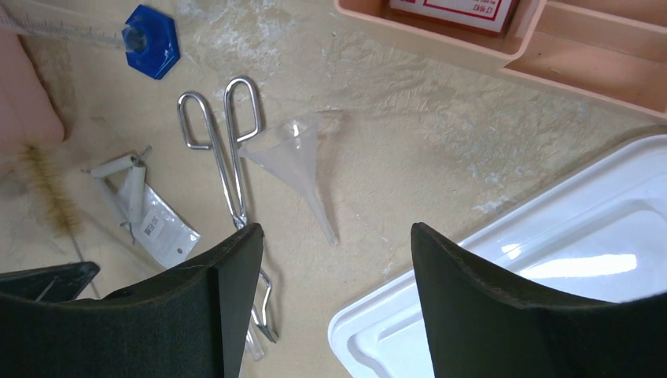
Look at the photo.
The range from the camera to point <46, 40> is 32 centimeters.
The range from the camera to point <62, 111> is 33 centimeters.
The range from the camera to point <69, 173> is 35 centimeters.
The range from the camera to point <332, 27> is 24 centimeters.
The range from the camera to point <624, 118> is 20 centimeters.
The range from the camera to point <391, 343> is 27 centimeters.
